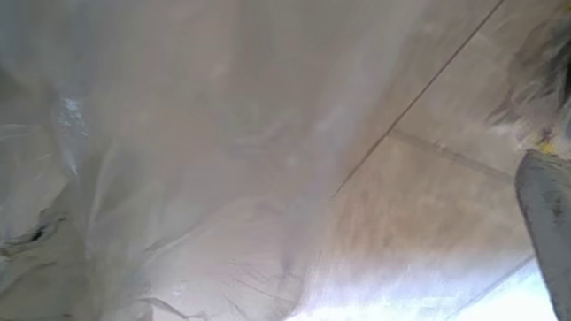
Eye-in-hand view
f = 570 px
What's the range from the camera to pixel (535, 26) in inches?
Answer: 23.6 inches.
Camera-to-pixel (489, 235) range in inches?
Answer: 33.2 inches.
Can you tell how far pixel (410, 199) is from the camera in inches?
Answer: 30.0 inches.
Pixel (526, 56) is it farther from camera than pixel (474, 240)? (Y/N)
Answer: N.
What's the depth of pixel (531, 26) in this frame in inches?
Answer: 23.5 inches.
